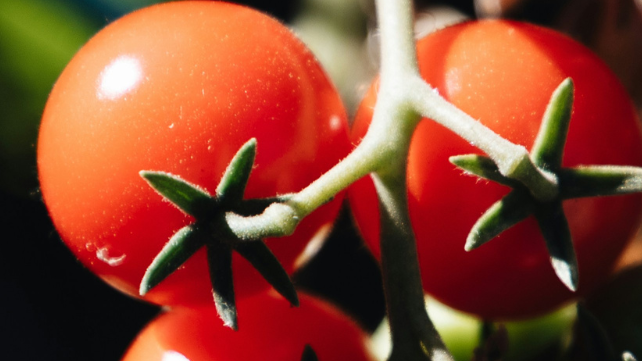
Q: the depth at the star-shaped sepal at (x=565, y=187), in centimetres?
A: I'd estimate 10.4 centimetres.
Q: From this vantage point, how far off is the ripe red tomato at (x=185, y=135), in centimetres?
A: Around 10.6 centimetres.
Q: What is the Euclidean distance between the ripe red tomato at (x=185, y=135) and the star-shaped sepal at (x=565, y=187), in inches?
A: The distance is about 1.3 inches.
